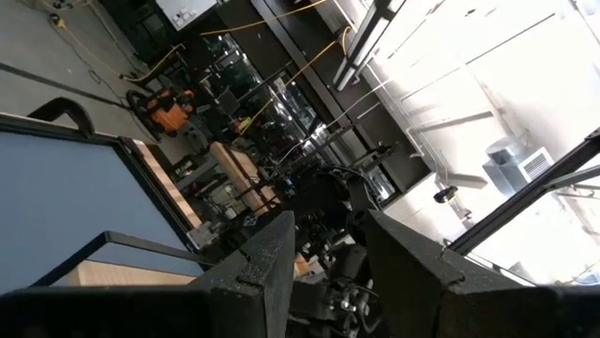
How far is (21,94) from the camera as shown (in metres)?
1.95

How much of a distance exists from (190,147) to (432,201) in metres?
3.41

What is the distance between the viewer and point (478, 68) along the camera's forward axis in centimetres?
295.7

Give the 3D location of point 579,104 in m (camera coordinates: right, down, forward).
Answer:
(2.130, -0.516, 2.312)

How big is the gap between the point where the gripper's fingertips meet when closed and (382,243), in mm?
24

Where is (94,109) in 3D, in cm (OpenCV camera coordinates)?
(-184.8, -55.2, 266.3)

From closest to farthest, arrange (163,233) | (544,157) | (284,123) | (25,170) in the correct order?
(25,170) → (163,233) → (544,157) → (284,123)

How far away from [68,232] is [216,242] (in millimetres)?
388

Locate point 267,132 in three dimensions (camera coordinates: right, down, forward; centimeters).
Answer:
(-43.7, -48.2, 377.0)

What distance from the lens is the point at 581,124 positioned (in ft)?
7.86

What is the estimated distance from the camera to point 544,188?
0.77 metres

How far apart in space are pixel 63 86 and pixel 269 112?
2118 millimetres

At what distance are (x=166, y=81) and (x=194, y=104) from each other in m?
0.58

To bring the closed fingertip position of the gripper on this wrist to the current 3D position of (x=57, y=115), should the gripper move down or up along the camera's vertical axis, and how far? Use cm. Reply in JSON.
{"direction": "up", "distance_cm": 13.6}

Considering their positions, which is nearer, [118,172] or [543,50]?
[118,172]

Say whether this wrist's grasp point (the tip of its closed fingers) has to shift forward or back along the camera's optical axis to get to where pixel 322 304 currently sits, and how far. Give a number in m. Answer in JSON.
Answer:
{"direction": "forward", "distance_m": 0.203}

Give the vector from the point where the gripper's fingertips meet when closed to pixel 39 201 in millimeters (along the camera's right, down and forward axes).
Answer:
(-410, 26, 347)

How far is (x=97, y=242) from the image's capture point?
243 mm

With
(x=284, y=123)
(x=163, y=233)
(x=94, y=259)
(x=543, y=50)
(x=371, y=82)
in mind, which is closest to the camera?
(x=94, y=259)

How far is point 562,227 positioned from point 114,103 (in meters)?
4.85

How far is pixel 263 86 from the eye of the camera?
392.0 cm

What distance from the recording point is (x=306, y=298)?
32.1 cm

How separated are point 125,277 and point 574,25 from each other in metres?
2.46

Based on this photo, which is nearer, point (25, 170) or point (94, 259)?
point (94, 259)

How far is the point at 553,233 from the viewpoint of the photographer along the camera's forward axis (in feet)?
10.40

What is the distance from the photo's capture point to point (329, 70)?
4.24 meters
